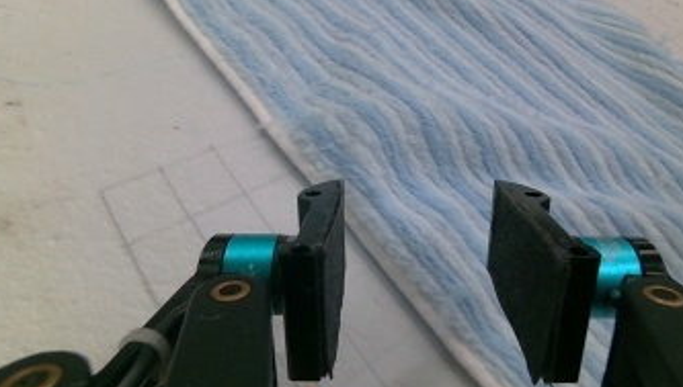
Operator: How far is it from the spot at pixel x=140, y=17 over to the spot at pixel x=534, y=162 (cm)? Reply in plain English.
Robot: They're about 19 cm apart.
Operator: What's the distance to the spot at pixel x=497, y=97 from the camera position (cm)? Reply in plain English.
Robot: 22 cm or so.
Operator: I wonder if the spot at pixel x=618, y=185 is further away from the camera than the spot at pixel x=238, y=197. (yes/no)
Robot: Yes
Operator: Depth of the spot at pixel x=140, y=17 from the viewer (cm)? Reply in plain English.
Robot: Somewhere near 22 cm.
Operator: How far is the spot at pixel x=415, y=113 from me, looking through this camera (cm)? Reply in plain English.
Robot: The depth is 20 cm.
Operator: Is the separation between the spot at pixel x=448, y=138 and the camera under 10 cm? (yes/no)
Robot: No
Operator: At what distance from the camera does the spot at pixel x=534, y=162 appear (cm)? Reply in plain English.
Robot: That's 19 cm.
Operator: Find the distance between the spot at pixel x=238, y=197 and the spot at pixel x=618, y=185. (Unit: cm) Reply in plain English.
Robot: Just about 16 cm.
